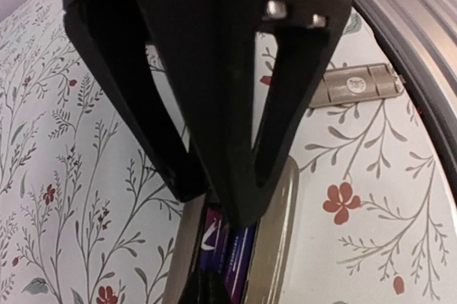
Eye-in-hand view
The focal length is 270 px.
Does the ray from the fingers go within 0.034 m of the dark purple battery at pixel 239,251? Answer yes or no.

yes

